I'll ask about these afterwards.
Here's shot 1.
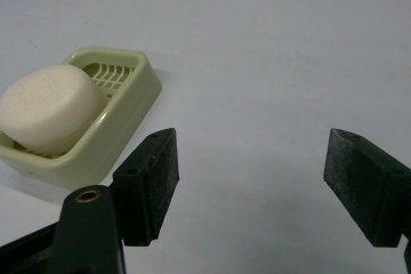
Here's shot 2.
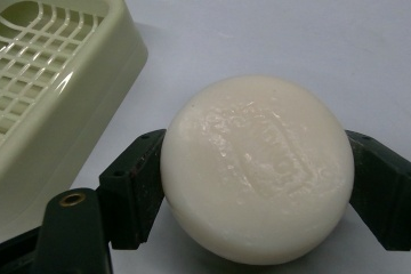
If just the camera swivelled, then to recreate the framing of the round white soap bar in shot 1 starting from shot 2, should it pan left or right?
right
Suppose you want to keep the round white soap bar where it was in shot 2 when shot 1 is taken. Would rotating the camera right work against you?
yes
